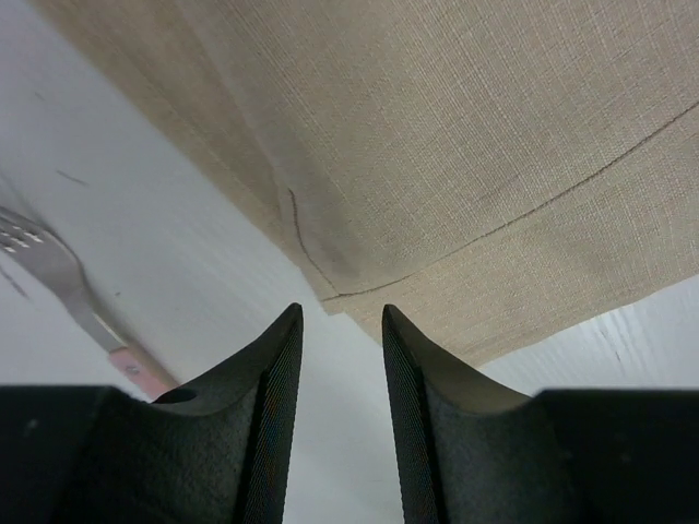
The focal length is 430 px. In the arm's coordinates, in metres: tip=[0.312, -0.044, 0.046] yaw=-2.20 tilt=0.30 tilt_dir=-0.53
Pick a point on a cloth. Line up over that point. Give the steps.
Cloth: at (478, 164)
Where the gripper would land: (344, 263)
Gap right in the image: about 0.048 m
Gap up in the image: about 0.044 m
Image right, in the arm's axes = (cos(yaw), sin(yaw)) = (cos(-2.20), sin(-2.20)) = (-0.589, -0.808)
Image up, in the arm's axes = (-sin(yaw), cos(yaw)) = (0.808, -0.589)
Move = gap right * image right + gap up * image up = 0.048 * (-0.589, -0.808) + 0.044 * (0.808, -0.589) = (0.007, -0.065) m
New position = tip + move = (0.312, -0.044) + (0.007, -0.065) = (0.319, -0.109) m
Length of the move = sqrt(0.007^2 + (-0.065)^2) = 0.065 m
Already lined up (within 0.02 m)? 0.065 >= 0.02, so no
